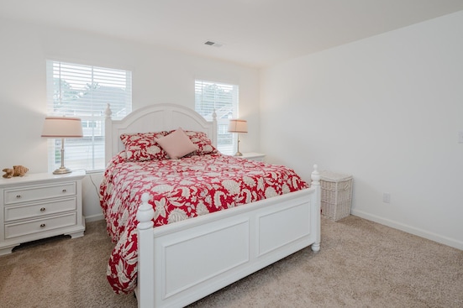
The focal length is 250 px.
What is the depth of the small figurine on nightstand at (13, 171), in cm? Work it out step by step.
Edge pixels: (3, 172), (28, 169)
Real span ≈ 25.4 cm
Span in the image = √((28 − 3)² + (172 − 169)²) = 25 px
Distance from the camera = focal length × real span ÷ span in the image = 250 × 25.4 ÷ 25 = 254.0 cm
